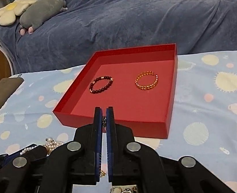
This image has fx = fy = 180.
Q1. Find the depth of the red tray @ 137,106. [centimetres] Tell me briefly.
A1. From the lens, the red tray @ 137,106 is about 37.4 centimetres away.

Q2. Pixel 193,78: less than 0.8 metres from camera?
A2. yes

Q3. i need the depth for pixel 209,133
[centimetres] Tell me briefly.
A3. In camera coordinates, pixel 209,133 has a depth of 27.5 centimetres.

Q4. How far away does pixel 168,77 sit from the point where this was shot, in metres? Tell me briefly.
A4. In camera coordinates, pixel 168,77 has a depth of 0.405 metres.

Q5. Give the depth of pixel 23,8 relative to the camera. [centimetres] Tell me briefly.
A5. The distance from the camera to pixel 23,8 is 110.2 centimetres.

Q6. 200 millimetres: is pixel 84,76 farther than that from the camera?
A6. yes

